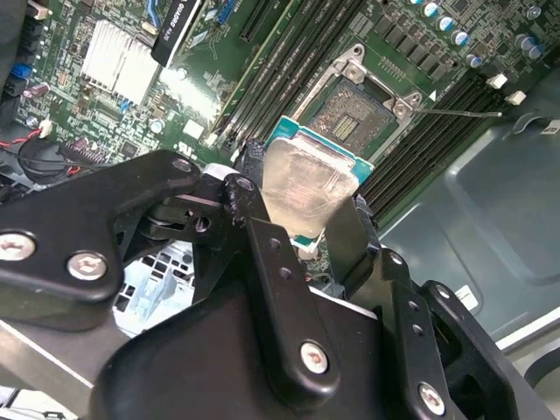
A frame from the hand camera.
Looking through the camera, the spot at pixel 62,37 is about 9.3 inches away.
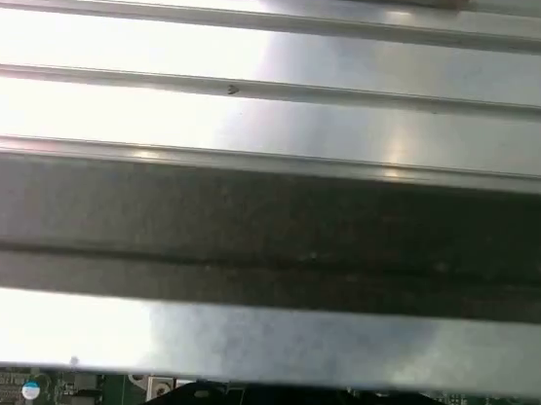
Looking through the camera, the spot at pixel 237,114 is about 8.4 inches away.
